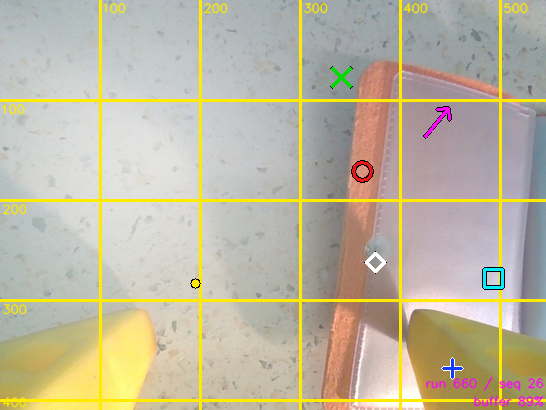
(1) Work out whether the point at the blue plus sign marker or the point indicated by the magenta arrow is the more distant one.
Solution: The point indicated by the magenta arrow.
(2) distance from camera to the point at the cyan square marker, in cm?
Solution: ~10.5 centimeters.
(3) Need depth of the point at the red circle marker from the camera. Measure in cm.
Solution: ~9.6 centimeters.
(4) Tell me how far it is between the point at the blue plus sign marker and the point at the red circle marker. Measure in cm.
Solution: ~5.3 centimeters.
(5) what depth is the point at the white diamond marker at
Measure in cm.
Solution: ~9.6 centimeters.
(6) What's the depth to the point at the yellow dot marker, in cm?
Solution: ~9.7 centimeters.
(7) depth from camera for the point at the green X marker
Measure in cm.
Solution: ~10.9 centimeters.
